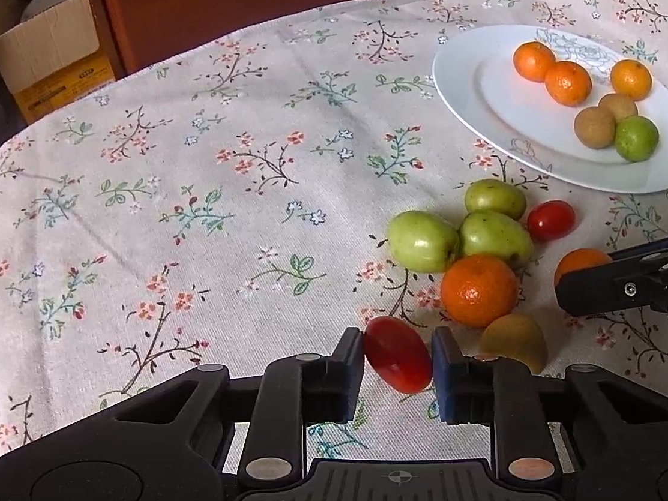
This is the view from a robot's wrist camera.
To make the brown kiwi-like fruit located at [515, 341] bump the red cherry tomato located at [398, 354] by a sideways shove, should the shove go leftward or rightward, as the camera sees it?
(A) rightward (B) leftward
B
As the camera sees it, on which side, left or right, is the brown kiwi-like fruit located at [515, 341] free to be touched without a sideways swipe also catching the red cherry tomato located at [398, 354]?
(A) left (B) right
B
